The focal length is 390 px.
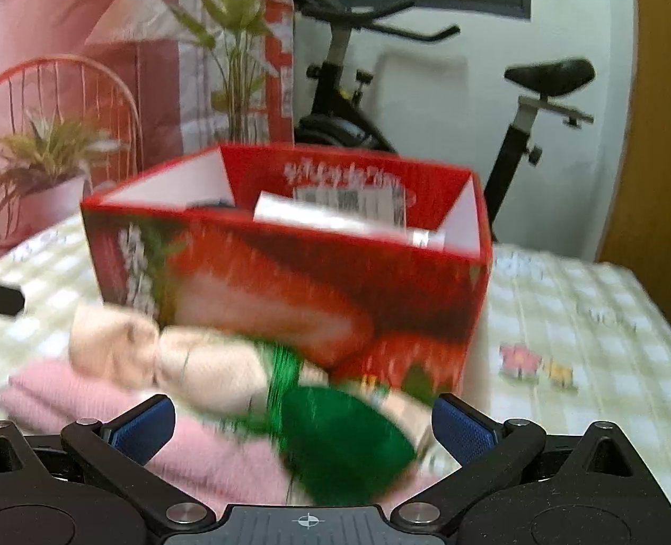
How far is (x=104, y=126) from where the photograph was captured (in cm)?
65.3

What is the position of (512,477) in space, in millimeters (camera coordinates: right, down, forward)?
(35, 38, 64)

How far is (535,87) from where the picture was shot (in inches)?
31.86

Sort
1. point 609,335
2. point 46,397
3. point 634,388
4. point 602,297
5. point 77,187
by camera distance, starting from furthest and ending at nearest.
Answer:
1. point 77,187
2. point 602,297
3. point 609,335
4. point 634,388
5. point 46,397

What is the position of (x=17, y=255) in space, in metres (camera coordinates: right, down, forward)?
(-0.479, -0.036, 0.459)

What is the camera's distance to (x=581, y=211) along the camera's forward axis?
1.112 m

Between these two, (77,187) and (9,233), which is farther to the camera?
(77,187)

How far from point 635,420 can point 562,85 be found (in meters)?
0.799

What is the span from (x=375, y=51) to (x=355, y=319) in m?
1.352

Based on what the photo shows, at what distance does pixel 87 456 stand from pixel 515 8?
1.510 meters

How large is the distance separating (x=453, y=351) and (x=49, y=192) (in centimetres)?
73.2

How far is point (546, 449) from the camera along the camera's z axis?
7.5 centimetres

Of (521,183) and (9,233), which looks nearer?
(9,233)

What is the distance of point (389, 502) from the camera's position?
0.173m

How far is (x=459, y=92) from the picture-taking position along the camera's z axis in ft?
3.910

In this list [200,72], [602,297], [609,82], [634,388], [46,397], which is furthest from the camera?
[609,82]

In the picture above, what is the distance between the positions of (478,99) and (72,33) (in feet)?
3.807

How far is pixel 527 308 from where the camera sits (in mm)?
399

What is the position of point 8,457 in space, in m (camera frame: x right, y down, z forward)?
(-0.072, 0.040, 0.058)

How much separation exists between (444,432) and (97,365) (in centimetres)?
24.1

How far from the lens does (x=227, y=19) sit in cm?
80.2

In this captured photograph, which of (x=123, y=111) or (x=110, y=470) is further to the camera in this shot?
(x=123, y=111)

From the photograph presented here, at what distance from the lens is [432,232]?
42.7 cm
